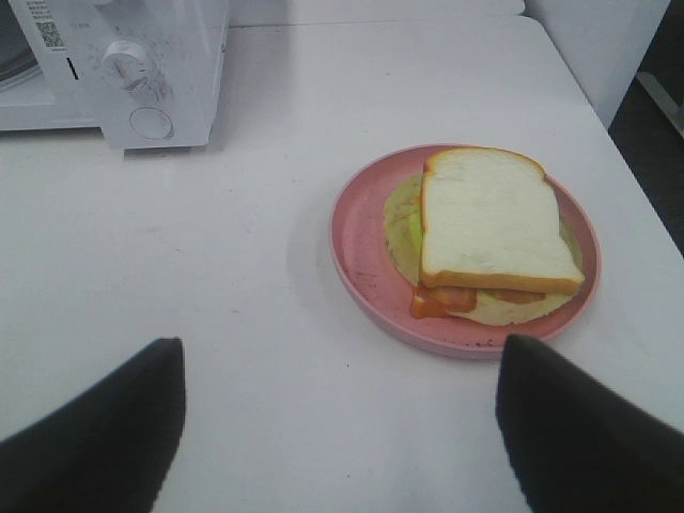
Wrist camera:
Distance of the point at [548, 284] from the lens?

Around 37.1 centimetres

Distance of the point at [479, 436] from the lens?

Around 34.7 centimetres

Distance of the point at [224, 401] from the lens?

Around 36.5 centimetres

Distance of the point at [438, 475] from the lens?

Around 33.2 centimetres

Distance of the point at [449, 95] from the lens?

Around 59.4 centimetres

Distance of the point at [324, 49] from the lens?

Around 65.7 centimetres

